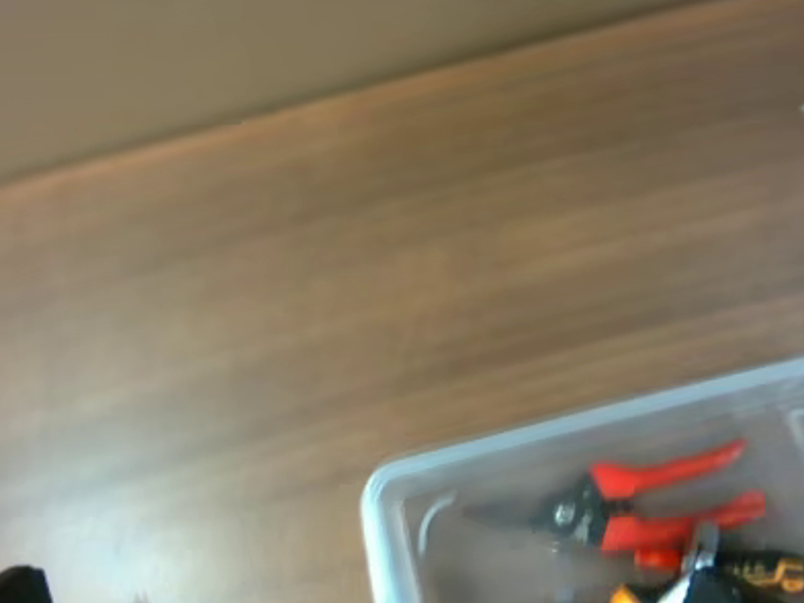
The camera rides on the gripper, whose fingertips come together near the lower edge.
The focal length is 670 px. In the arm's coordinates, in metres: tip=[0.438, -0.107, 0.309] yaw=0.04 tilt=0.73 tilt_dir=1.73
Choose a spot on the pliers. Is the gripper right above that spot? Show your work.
Pliers: pixel (588, 516)
Spot straight below the gripper: (426, 561)
Error right in the image ≈ 0.095 m
Error up in the image ≈ 0.026 m
Image right, in the arm's axes = (cos(yaw), sin(yaw)) = (cos(0.04), sin(0.04)) = (0.999, 0.040)
Image up, in the arm's axes = (-sin(yaw), cos(yaw)) = (-0.040, 0.999)
Move = error right · image right + error up · image up = 0.095 · (0.999, 0.040) + 0.026 · (-0.040, 0.999) = (0.094, 0.030) m
Goal = tip + move = (0.438, -0.107) + (0.094, 0.030) = (0.532, -0.077) m
Distance to move = √(0.094² + 0.030²) = 0.099 m
Lined up (within 0.02 m)? 0.099 ≥ 0.02, so no
